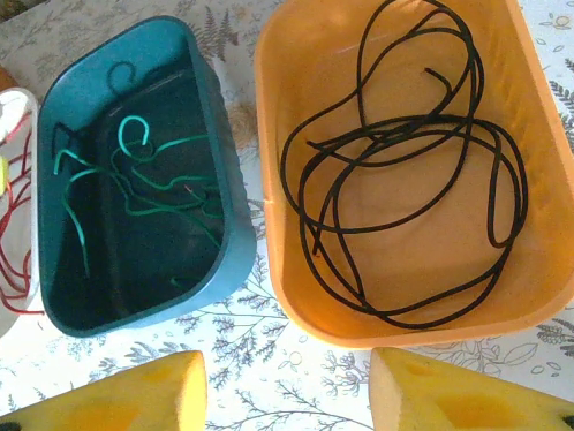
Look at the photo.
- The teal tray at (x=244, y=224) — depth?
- Roughly 312 mm from the viewpoint.
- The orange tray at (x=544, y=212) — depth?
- Roughly 259 mm from the viewpoint.
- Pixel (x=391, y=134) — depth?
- Roughly 315 mm from the viewpoint.
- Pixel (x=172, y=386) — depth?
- Roughly 75 mm from the viewpoint.
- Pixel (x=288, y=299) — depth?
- Roughly 254 mm from the viewpoint.
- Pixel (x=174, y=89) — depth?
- Roughly 418 mm from the viewpoint.
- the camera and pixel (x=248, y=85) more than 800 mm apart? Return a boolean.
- false
